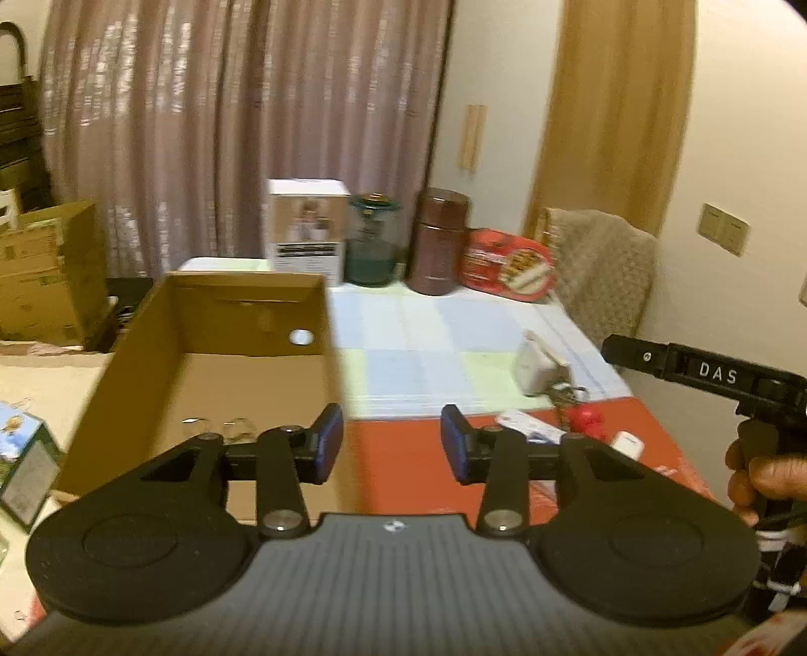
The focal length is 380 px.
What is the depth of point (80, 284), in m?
0.854
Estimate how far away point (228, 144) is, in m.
1.244
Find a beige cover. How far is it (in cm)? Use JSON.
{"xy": [606, 258], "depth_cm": 85.4}
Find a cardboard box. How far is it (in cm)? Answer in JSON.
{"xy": [206, 347], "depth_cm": 48.0}
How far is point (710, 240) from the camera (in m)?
0.736
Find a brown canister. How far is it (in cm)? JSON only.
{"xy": [438, 231], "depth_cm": 68.0}
